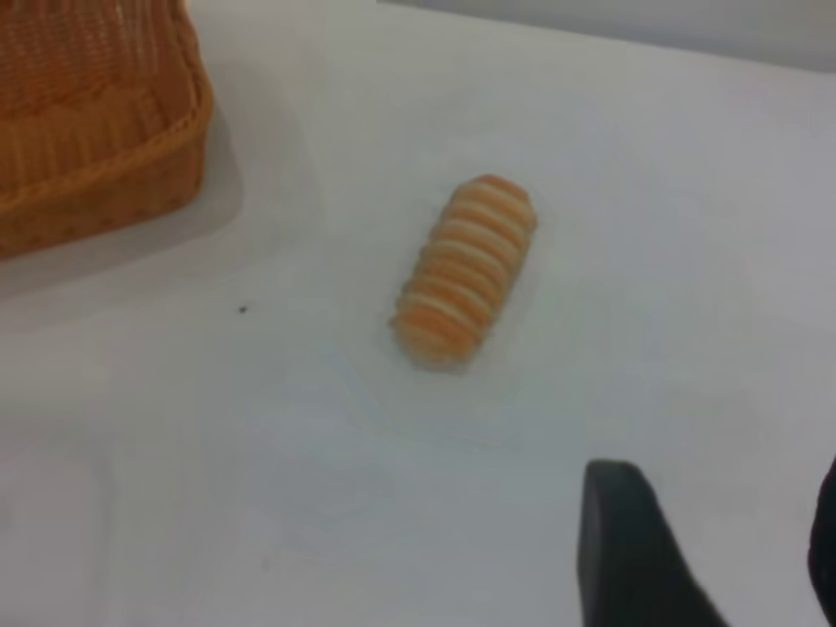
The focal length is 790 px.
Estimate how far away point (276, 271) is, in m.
0.551
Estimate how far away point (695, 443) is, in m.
0.480
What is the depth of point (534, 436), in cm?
48.4
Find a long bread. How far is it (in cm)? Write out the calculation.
Location: (466, 271)
Edges: (421, 252), (508, 294)
Span in the image = √((508 - 421)² + (294 - 252)²) = 97 px
True span ≈ 6.2 cm
Depth = focal length · true span / span in the image = 790 · 6.2 / 97 = 50.5 cm
